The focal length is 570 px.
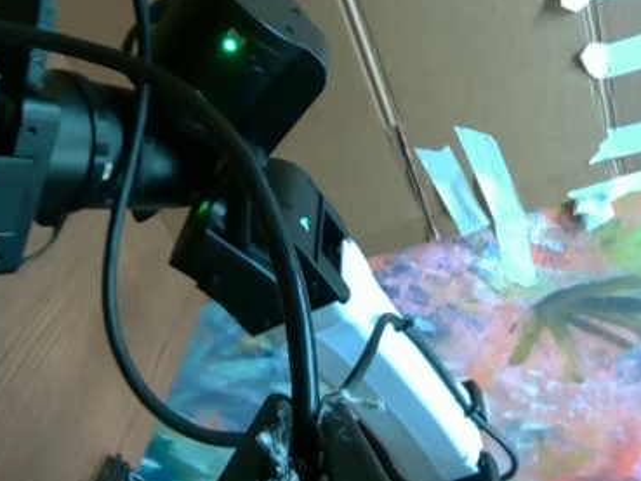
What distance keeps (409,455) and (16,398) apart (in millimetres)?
448

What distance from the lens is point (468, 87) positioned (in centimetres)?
83.8

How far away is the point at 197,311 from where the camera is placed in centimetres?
102.1

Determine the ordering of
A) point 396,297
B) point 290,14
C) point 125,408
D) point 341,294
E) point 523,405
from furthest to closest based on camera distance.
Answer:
point 523,405
point 396,297
point 125,408
point 341,294
point 290,14

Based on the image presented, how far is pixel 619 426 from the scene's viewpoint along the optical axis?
43.93 inches

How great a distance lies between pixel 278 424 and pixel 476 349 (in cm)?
108.3

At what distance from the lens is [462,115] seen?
86.2cm

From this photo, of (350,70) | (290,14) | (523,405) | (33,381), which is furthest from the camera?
(523,405)

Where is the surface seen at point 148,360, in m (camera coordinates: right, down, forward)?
(-0.257, 0.179, 0.844)

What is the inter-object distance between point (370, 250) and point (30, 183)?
848 millimetres

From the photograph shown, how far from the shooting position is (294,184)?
0.296 meters

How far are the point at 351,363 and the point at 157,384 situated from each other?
607 mm

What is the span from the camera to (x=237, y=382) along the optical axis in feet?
3.994

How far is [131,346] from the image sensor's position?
0.812 meters

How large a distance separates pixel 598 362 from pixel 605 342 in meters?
0.045

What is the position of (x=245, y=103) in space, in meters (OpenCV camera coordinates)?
(-0.032, -0.058, 0.236)

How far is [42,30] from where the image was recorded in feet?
0.584

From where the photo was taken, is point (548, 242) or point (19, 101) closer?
point (19, 101)

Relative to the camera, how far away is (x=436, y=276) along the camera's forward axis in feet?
3.374

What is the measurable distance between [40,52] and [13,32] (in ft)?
0.038

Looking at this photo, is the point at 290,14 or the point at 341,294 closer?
the point at 290,14

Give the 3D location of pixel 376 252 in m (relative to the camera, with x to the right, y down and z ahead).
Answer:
(0.098, 0.021, 1.008)

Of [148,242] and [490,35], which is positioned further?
[148,242]
